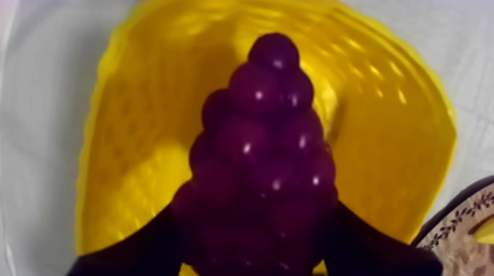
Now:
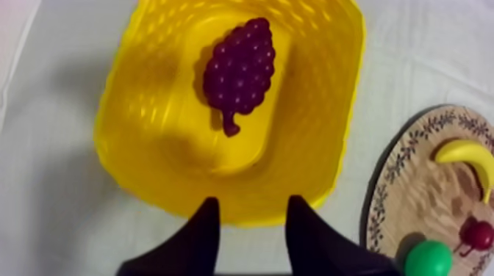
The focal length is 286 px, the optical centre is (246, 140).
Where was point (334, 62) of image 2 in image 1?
[393, 176]
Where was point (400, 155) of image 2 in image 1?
[437, 234]
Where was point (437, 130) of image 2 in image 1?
[487, 205]
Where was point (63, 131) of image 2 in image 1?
[58, 174]
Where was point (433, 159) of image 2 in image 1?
[471, 233]
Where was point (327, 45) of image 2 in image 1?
[391, 134]
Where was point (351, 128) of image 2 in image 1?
hidden
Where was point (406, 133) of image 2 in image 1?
[453, 212]
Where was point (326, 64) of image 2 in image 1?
[381, 162]
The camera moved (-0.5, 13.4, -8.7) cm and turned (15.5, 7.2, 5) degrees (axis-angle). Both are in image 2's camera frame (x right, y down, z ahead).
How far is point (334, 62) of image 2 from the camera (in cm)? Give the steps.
In image 1: (393, 176)
Lens distortion: too large to triangulate
Depth ≈ 25.2 cm
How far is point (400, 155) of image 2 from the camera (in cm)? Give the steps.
In image 1: (437, 234)
Lens distortion: too large to triangulate
Depth ≈ 32.7 cm
